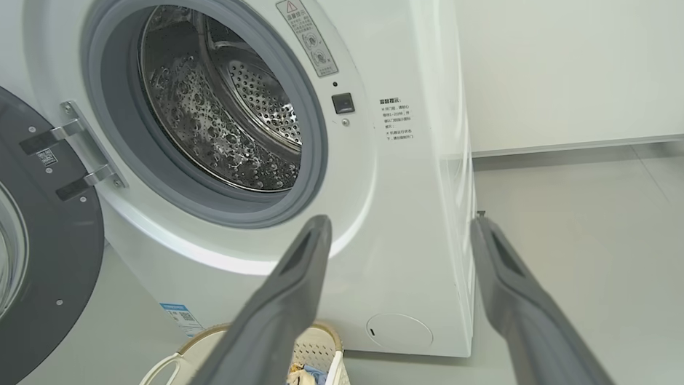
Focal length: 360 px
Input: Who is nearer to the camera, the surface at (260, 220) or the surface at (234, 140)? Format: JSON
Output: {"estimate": "surface at (260, 220)"}
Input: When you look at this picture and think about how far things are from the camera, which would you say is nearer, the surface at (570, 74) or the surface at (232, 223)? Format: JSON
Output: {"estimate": "surface at (232, 223)"}
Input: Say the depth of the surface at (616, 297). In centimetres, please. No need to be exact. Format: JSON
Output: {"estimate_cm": 58}
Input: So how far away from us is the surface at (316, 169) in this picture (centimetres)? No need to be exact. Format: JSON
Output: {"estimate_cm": 44}
